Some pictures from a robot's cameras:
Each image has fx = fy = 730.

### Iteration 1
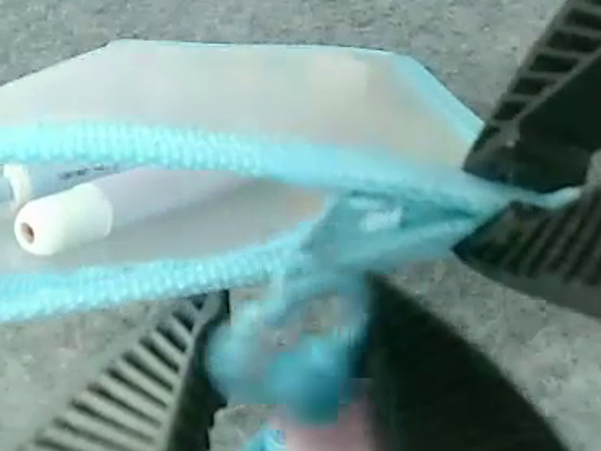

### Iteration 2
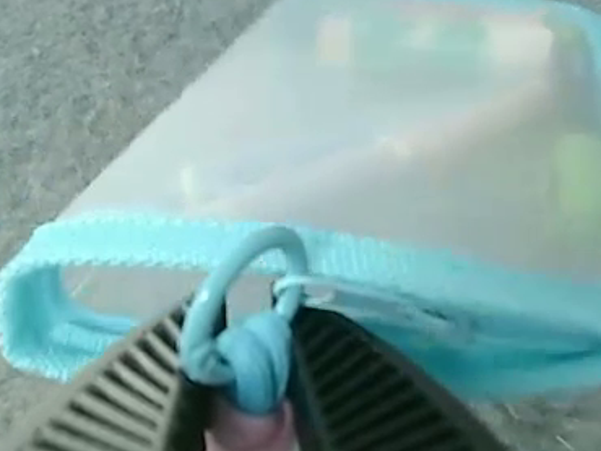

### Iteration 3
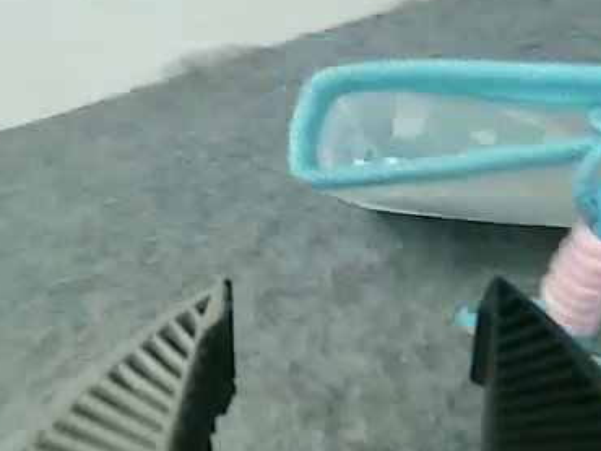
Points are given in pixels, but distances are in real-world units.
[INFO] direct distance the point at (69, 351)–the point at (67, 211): 0.085 m
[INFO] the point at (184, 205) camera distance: 0.353 m
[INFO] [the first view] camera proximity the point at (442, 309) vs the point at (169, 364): The point at (169, 364)
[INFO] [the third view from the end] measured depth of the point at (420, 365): 0.106 m
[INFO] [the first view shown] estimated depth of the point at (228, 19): 0.299 m
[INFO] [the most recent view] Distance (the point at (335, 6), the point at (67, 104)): 0.174 m
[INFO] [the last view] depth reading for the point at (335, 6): 0.448 m
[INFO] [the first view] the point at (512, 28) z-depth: 0.266 m
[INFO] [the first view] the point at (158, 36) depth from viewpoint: 0.302 m
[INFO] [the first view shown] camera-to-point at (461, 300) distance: 0.218 m
